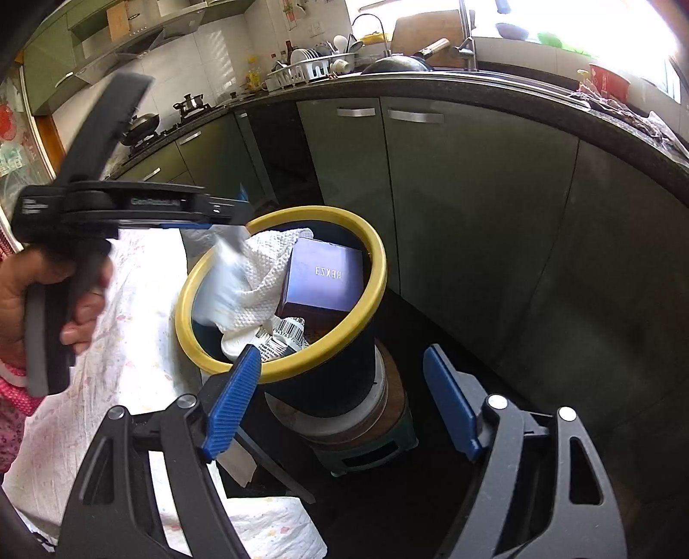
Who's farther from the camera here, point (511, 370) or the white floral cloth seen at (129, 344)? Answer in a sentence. Ranking point (511, 370) and the white floral cloth seen at (129, 344) by depth, the farther comes out as point (511, 370).
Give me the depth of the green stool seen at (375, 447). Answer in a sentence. From where the picture was taken, the green stool seen at (375, 447) is about 46.3 centimetres away.
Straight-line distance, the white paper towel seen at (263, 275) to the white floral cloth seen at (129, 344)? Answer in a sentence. As the crow flies, the white paper towel seen at (263, 275) to the white floral cloth seen at (129, 344) is 15.4 centimetres.
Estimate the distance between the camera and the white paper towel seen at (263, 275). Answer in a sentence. The z-distance from the camera to the white paper towel seen at (263, 275) is 26.9 centimetres.
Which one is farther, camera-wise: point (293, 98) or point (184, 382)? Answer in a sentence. Of the two, point (293, 98) and point (184, 382), the farther is point (293, 98).
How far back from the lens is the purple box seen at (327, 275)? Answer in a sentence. The purple box seen at (327, 275) is at a depth of 26.1 centimetres.
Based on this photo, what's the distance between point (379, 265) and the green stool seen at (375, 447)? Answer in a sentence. The Euclidean distance from point (379, 265) to the green stool seen at (375, 447) measures 42.3 centimetres.
